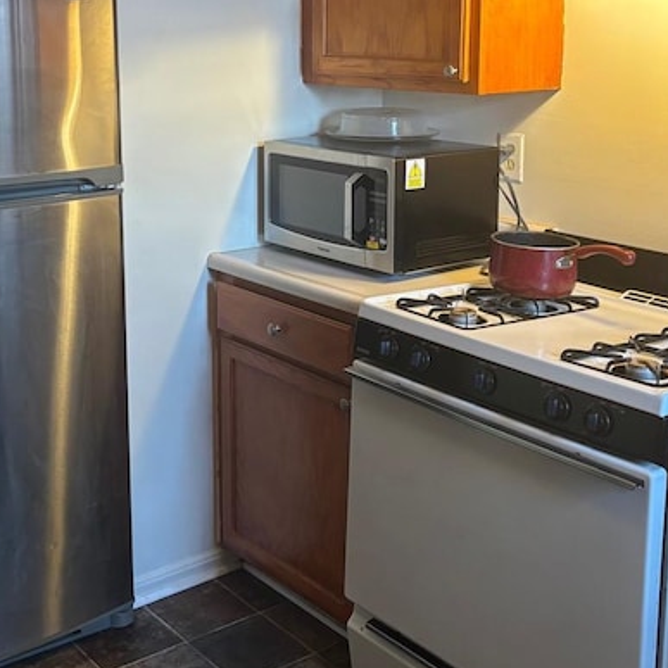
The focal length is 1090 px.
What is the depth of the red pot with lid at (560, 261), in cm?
238.5
